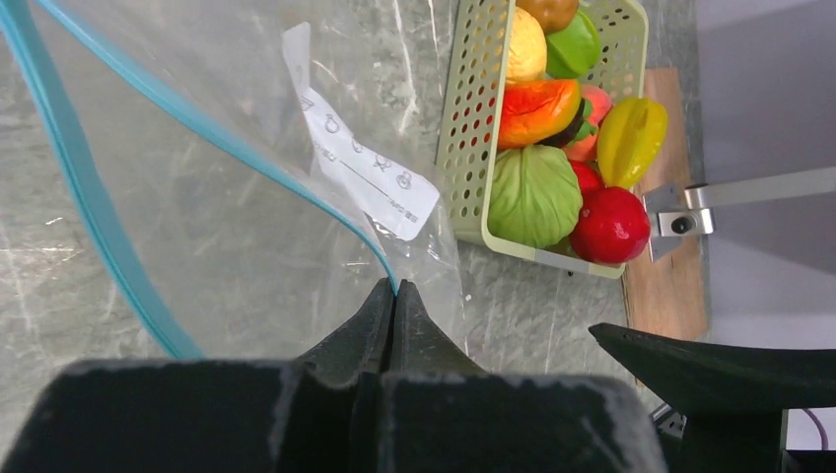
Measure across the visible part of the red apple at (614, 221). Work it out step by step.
Actual span ≈ 7.0 cm
Edges: (601, 263), (624, 190)
Span in the image = √((624 − 601)² + (263 − 190)²) = 77 px
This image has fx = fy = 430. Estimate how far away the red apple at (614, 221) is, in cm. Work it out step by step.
Distance from the camera = focal length × actual span ÷ span in the image = 430 × 7.0 ÷ 77 = 39.1 cm
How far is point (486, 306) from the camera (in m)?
0.435
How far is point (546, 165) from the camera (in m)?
0.361
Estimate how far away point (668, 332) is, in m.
0.652
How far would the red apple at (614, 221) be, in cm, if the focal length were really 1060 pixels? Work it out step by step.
Distance from the camera = focal length × actual span ÷ span in the image = 1060 × 7.0 ÷ 77 = 96.4 cm
